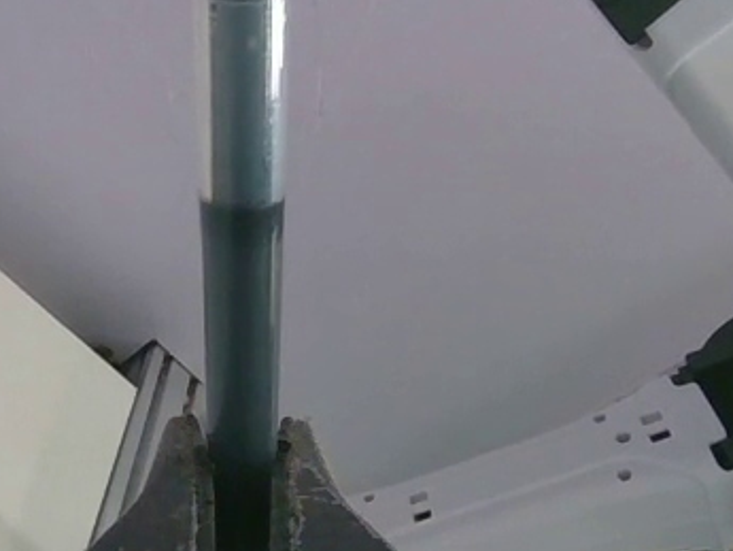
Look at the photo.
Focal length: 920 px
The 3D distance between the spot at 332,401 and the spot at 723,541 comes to 43 cm.
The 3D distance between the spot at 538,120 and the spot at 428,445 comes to 29 cm.
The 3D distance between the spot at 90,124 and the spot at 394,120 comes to 21 cm.
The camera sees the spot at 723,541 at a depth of 37 cm.
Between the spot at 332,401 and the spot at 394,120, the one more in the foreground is the spot at 394,120.
